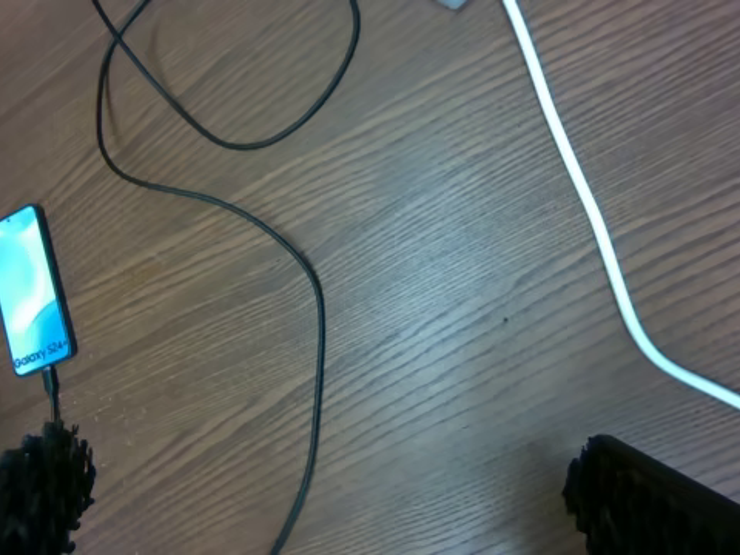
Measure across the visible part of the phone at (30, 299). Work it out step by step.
True size ≈ 15.6 cm
Opposite edges: (11, 214), (46, 366)
Size in the image = √((46 - 11)² + (366 - 214)²) = 156 px
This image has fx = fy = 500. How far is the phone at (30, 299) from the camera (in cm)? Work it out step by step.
Distance from the camera = focal length × true size / size in the image = 500 × 15.6 / 156 = 50.0 cm
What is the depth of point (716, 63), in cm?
32.4
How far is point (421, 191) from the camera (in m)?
0.379
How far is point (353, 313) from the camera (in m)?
0.391
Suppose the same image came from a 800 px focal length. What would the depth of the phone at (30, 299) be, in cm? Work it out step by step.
Distance from the camera = focal length × true size / size in the image = 800 × 15.6 / 156 = 80.0 cm
